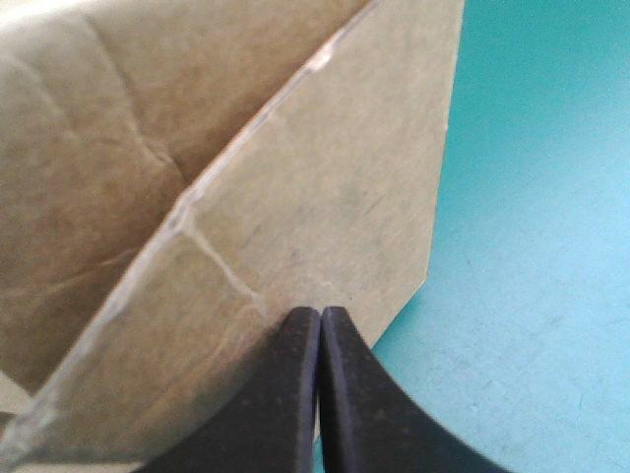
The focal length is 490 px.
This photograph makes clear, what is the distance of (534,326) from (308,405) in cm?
19.8

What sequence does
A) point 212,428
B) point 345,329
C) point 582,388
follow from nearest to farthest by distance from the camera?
point 212,428, point 345,329, point 582,388

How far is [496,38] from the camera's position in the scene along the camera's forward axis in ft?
1.06

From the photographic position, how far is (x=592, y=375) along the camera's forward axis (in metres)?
0.23

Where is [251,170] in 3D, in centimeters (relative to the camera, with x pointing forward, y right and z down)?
(8.5, -1.1, -0.7)

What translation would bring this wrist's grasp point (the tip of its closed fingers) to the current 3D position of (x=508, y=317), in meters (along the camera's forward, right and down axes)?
(0.123, 0.096, 0.020)

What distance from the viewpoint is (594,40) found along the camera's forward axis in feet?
1.02

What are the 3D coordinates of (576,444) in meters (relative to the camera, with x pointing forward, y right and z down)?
(0.217, 0.116, 0.102)

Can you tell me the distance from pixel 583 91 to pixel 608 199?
0.07 meters

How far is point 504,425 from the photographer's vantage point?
0.738 feet

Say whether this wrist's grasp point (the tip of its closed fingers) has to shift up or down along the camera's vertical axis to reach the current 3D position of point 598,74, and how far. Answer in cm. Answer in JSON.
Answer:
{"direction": "up", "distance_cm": 11.7}

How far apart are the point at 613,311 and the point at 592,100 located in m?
0.13

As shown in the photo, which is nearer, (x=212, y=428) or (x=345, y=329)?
(x=212, y=428)

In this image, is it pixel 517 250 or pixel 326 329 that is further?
pixel 517 250

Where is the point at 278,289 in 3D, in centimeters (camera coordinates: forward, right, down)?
(10.9, -0.8, 1.7)

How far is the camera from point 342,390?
0.08 m

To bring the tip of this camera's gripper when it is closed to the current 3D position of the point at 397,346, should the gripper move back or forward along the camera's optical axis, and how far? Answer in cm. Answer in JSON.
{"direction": "forward", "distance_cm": 12.6}

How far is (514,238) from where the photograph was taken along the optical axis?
0.26 meters

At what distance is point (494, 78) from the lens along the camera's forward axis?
1.020 ft

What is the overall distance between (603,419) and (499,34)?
0.24 m

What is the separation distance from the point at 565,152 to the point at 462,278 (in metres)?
0.10

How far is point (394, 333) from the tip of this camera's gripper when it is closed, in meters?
0.14

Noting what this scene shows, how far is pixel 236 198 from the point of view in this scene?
0.278 ft

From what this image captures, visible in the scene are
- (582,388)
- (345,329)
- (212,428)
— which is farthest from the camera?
(582,388)

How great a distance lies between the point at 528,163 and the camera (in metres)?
0.28

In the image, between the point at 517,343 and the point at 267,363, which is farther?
the point at 517,343
